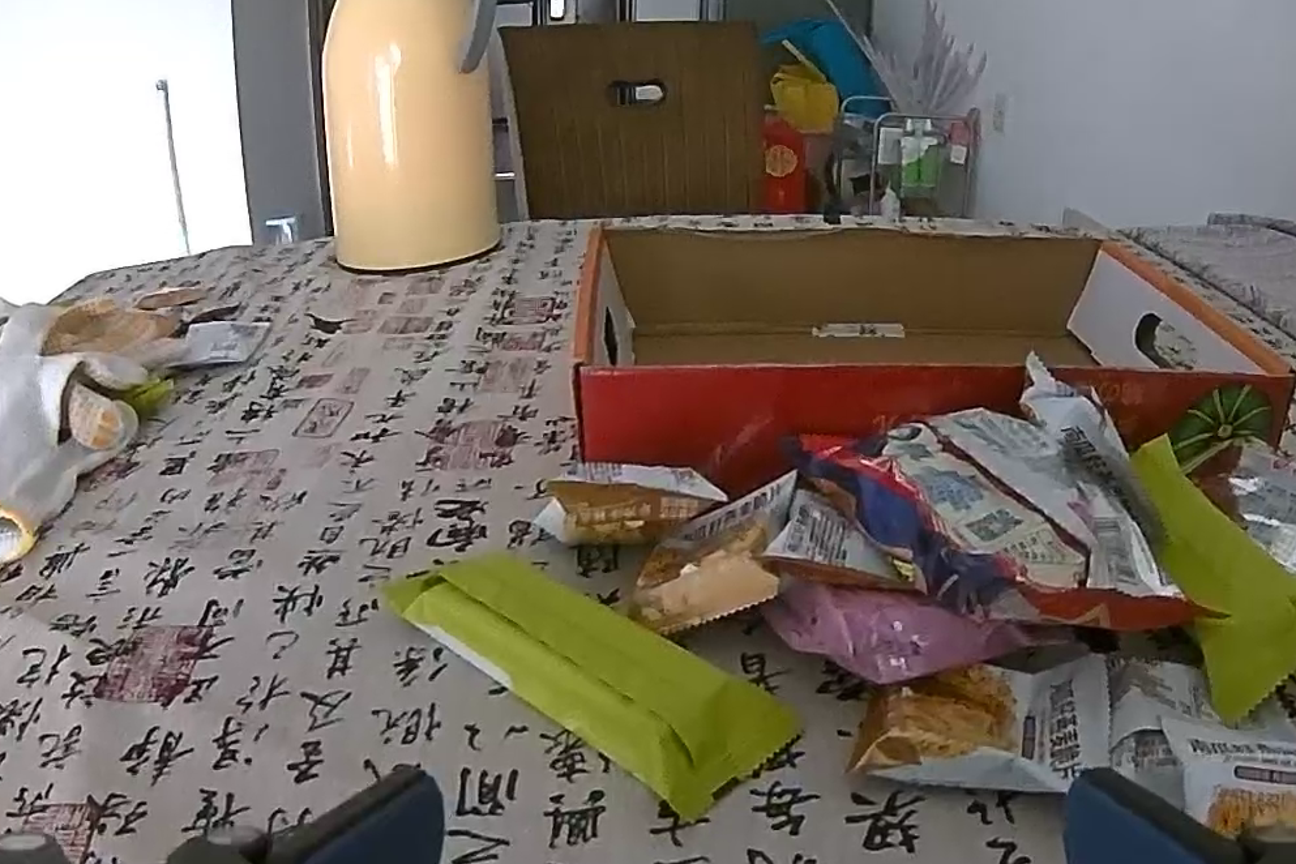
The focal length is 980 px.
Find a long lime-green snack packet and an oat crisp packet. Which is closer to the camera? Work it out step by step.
Long lime-green snack packet: pixel (691, 727), depth ≈ 27.8 cm
Oat crisp packet: pixel (595, 504), depth ≈ 33.7 cm
Depths: 27.8 < 33.7
Closer to the camera: long lime-green snack packet
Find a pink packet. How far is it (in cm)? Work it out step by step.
Location: (886, 640)
Edges: (905, 682), (918, 597)
Size in the image = √((918 − 905)² + (682 − 597)²) = 86 px
Real size ≈ 2.8 cm
Depth = focal length × real size ÷ size in the image = 980 × 2.8 ÷ 86 = 31.9 cm
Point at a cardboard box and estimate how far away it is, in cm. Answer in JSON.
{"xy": [683, 385], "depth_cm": 37.6}
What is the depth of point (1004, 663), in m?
0.33
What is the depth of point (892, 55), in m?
2.81
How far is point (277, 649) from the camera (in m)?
0.33
